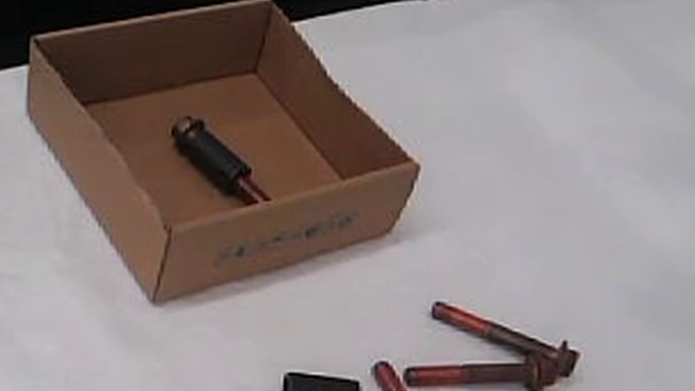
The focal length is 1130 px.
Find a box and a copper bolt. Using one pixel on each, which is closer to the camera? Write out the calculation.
Box: at (108, 90), depth ≈ 60.6 cm
Copper bolt: at (536, 376), depth ≈ 53.1 cm
Depths: 53.1 < 60.6
Closer to the camera: copper bolt
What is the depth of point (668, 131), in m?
0.70
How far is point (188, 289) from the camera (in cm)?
53.2
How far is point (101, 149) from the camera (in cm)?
53.0
